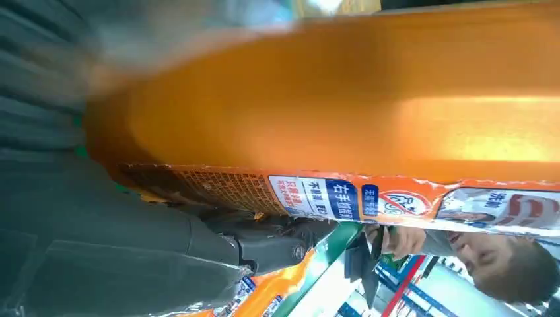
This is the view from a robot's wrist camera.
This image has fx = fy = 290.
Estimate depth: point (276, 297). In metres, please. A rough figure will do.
0.40 m
